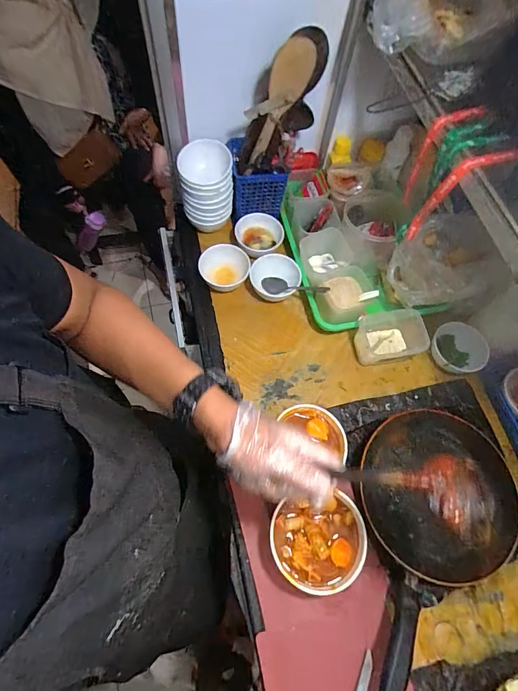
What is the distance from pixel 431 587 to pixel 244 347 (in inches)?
17.89

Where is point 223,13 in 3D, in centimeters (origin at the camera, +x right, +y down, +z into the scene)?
(-5.1, -47.4, 52.6)

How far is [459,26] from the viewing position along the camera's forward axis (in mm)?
420

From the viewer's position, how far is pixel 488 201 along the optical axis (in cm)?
38.7

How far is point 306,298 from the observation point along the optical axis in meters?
0.668

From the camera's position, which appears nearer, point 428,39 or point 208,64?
point 428,39

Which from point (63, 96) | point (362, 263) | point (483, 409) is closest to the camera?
point (483, 409)

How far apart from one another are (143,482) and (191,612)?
387 millimetres

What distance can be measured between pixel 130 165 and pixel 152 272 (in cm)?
48.1

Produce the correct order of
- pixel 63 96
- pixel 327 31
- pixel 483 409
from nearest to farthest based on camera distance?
pixel 327 31 → pixel 483 409 → pixel 63 96

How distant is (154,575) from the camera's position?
1.249ft

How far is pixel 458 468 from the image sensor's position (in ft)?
1.077

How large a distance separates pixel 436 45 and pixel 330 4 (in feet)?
0.601

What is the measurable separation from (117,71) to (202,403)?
4.083 feet

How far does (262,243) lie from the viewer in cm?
73.9

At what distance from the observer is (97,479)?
0.835 ft

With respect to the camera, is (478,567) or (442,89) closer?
(442,89)

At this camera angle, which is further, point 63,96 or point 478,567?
point 63,96

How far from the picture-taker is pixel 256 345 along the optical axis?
66.2 cm

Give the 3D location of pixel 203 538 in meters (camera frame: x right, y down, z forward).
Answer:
(-0.093, 0.325, 0.621)

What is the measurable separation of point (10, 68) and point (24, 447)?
1265 millimetres

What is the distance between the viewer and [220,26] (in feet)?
1.847

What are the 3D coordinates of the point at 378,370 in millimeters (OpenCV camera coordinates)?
(214, 45, 660)
